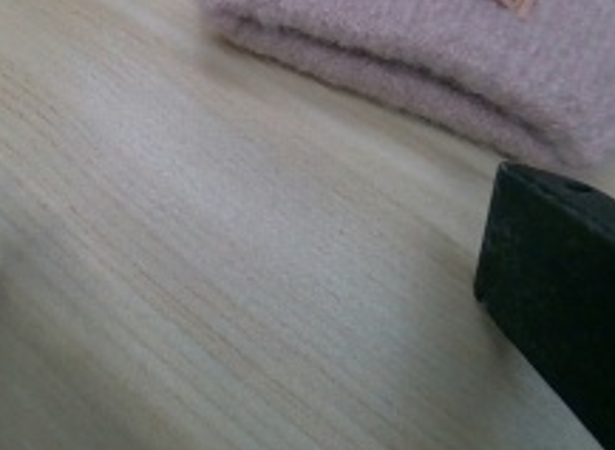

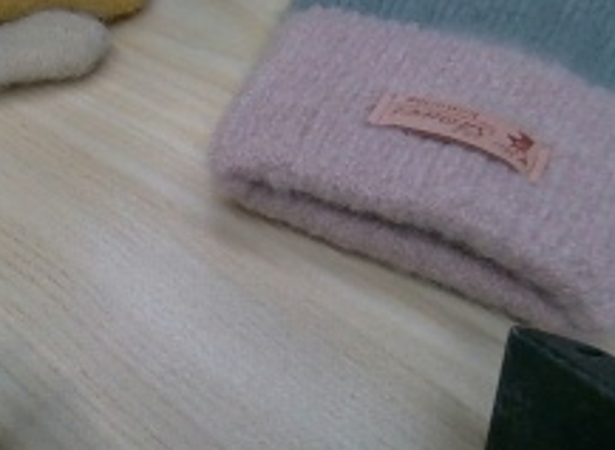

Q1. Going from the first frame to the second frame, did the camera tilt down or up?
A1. up

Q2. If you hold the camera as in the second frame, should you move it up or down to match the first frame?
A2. down

